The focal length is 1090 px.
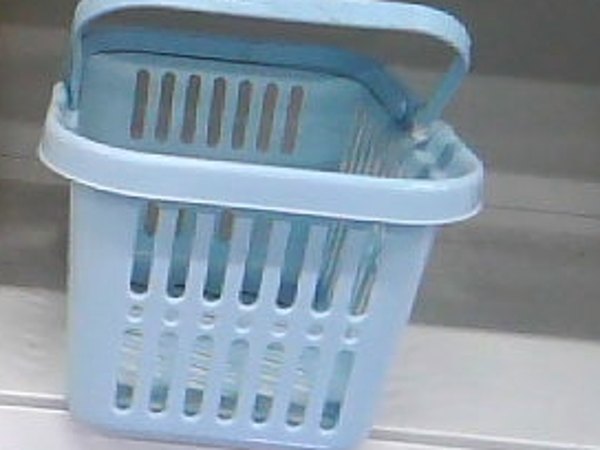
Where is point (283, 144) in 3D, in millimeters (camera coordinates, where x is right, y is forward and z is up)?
(-11, 722, 52)

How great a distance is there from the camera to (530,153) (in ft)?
2.97

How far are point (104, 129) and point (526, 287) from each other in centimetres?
32.2

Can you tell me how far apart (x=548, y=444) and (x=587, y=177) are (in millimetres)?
366

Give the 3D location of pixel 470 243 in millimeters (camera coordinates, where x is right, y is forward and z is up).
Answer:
(128, 864, -16)

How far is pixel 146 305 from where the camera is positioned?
0.48 metres

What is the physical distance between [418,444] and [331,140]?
8.24 inches

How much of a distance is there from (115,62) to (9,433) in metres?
0.25

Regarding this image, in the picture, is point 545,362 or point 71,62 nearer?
point 71,62

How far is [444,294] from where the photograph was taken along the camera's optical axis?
767mm

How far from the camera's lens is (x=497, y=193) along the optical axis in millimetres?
906

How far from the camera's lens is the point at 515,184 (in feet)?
2.99

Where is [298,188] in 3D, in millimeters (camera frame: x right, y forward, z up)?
(-1, 455, 15)

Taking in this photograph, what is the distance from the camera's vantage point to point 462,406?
0.62 m

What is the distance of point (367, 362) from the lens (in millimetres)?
515

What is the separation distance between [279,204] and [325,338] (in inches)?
3.14

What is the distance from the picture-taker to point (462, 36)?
1.606ft

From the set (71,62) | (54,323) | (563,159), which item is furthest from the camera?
(563,159)

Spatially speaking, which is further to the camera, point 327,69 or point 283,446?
point 327,69

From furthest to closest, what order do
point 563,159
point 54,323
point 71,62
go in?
1. point 563,159
2. point 54,323
3. point 71,62

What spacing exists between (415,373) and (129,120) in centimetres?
23.7

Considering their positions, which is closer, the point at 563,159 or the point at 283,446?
the point at 283,446

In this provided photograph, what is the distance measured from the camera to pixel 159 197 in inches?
17.63
